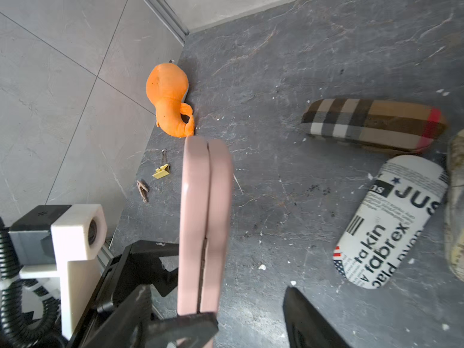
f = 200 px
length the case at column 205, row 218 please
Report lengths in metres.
Approximately 0.111 metres

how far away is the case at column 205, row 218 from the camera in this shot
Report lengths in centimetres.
Approximately 11.5 centimetres

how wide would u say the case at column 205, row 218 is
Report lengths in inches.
Approximately 1.1 inches

